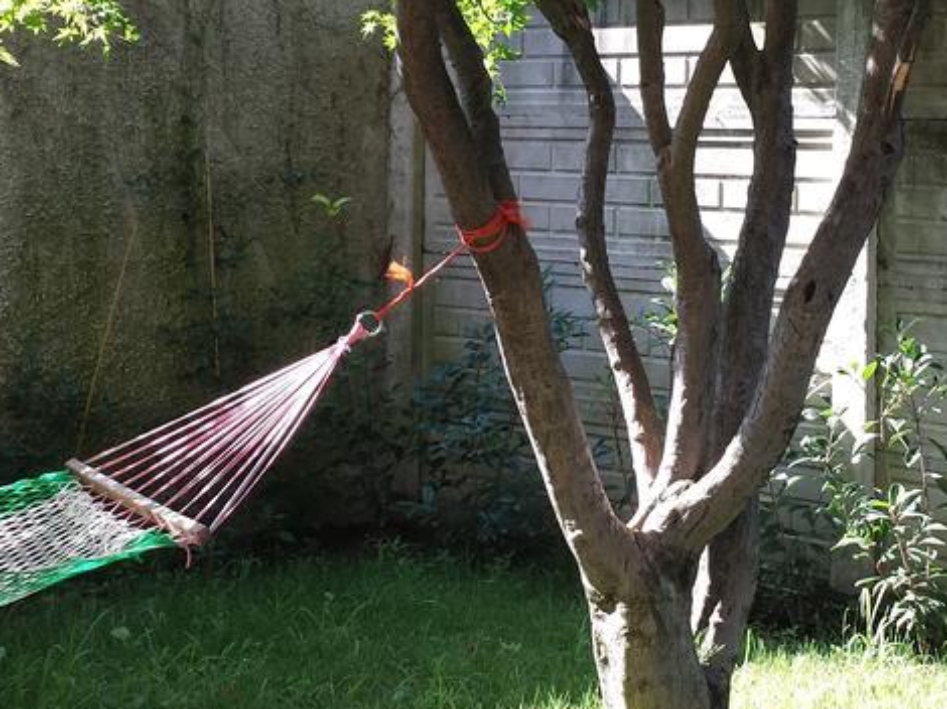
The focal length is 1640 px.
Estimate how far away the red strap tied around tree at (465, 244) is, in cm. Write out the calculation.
Edge pixels: (342, 338), (521, 211)
Physical size ≈ 40.4 cm
Size in pixels = sqrt((521 - 342)^2 + (338 - 211)^2) = 219 px
Depth = focal length * physical size / size in pixels = 1640 * 40.4 / 219 = 302.5 cm
